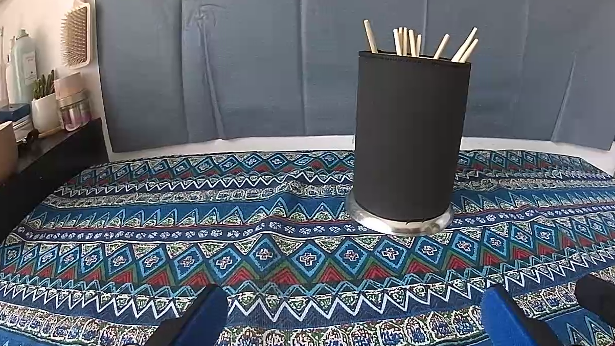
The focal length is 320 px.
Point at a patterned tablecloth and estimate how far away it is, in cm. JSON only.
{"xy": [303, 264], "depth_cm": 25.6}
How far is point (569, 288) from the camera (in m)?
0.23
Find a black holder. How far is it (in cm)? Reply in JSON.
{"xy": [411, 142], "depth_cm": 26.6}
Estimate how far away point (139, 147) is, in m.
0.49
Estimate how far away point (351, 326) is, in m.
0.20
